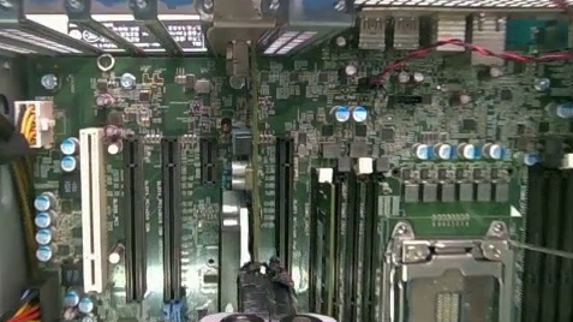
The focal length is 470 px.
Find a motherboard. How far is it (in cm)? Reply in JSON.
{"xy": [184, 171], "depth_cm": 25.8}
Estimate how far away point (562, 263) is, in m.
0.27
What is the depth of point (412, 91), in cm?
26.0
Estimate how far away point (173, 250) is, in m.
0.26
